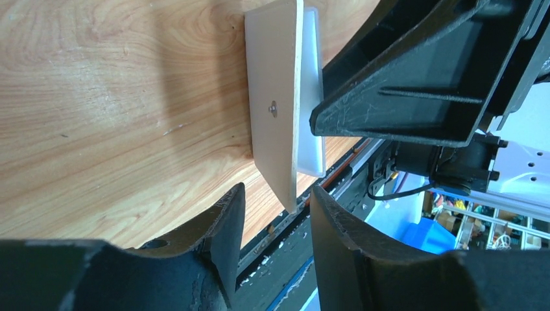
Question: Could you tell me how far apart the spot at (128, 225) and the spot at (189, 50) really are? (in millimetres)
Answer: Roughly 103 millimetres

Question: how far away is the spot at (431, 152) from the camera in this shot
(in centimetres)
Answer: Roughly 43.4 centimetres

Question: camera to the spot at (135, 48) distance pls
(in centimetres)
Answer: Roughly 13.5 centimetres

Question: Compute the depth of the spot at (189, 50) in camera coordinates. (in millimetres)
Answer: Roughly 157 millimetres

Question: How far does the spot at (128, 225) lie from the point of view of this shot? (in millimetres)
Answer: Roughly 152 millimetres

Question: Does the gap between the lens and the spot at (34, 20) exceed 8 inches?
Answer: No

